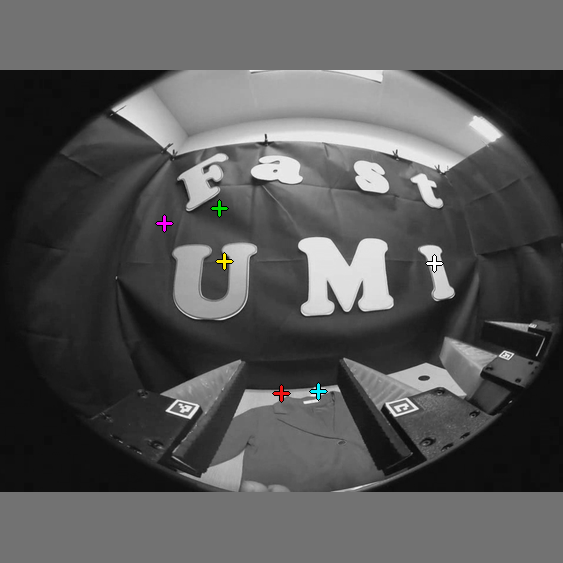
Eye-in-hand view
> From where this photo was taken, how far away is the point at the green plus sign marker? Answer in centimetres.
65 centimetres.
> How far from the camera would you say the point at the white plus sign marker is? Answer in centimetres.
57 centimetres.
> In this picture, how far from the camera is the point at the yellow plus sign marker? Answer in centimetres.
61 centimetres.
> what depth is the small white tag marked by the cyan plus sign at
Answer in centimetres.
56 centimetres.
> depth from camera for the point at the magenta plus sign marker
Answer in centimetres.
63 centimetres.
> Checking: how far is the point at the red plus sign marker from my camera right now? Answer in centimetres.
55 centimetres.
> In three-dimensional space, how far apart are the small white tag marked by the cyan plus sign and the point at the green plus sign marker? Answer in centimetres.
86 centimetres.
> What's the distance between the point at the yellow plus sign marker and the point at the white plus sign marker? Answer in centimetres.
80 centimetres.
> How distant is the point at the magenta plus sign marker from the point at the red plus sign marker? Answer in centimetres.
86 centimetres.
